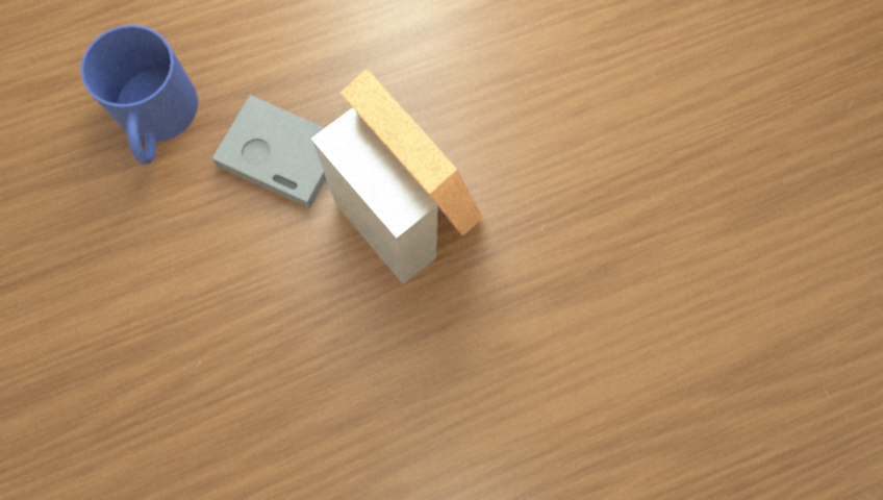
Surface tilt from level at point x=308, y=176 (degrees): 0
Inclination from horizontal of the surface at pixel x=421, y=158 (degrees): 12
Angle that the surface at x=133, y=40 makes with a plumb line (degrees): 0
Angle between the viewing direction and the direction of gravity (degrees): 16
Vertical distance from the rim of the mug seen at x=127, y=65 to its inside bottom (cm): 7
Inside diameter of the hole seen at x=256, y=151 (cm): 3
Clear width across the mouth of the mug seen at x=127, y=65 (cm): 8
